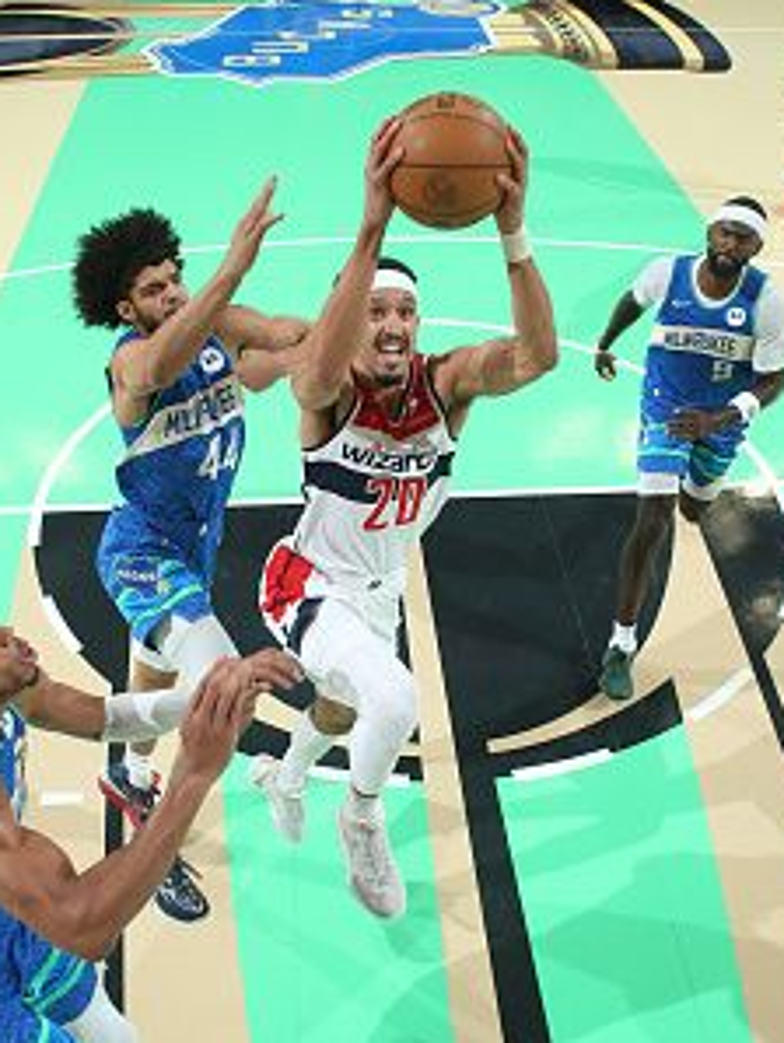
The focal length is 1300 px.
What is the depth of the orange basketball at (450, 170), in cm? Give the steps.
Edges: (450, 92), (450, 230)
True size ≈ 32.6 cm
Size in the image = 230 − 92 = 138 px
Depth = focal length × true size / size in the image = 1300 × 32.6 / 138 = 307.1 cm
